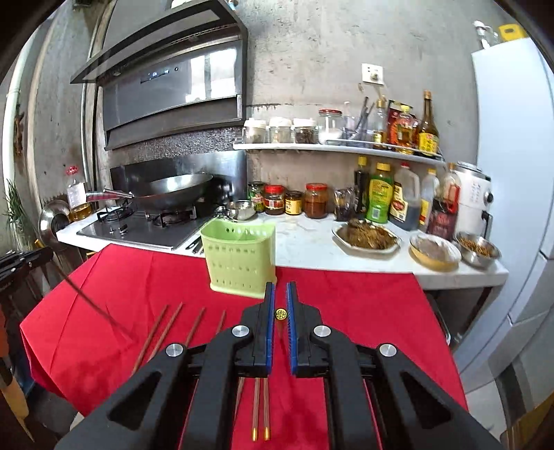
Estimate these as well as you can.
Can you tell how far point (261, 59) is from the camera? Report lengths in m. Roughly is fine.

Approx. 0.66 meters

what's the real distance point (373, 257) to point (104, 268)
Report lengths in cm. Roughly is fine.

Approx. 81 centimeters

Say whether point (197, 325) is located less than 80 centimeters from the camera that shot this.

Yes

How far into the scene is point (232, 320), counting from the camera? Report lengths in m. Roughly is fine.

Approx. 0.37 meters

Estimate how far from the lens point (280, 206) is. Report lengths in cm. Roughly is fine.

Approx. 87 centimeters

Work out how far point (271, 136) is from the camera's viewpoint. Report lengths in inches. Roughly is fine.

Approx. 29 inches

